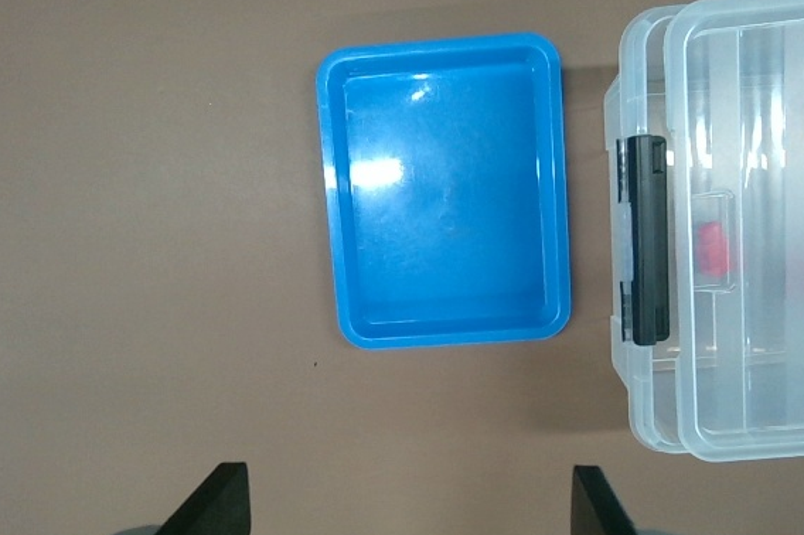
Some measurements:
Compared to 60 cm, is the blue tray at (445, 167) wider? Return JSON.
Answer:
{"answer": false}
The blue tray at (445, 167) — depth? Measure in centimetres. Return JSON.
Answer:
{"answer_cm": 63}
